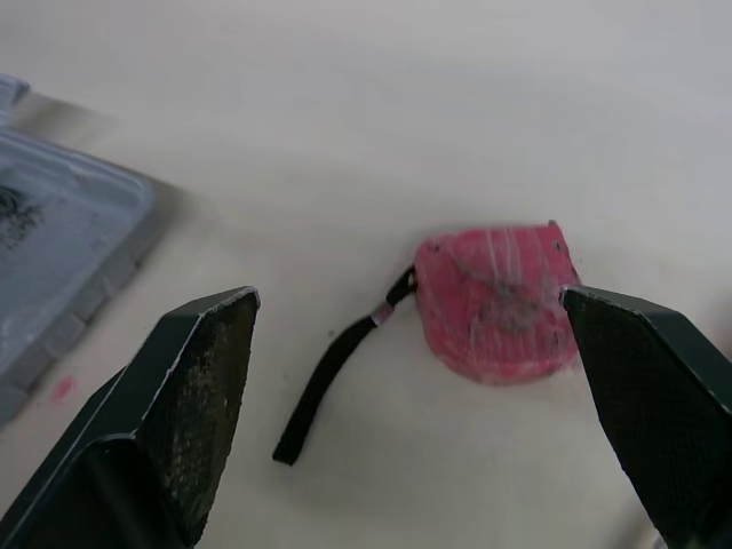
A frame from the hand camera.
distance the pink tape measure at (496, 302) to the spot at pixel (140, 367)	5 inches.
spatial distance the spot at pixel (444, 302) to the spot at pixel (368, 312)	1 inch.
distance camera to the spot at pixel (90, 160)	7 inches.
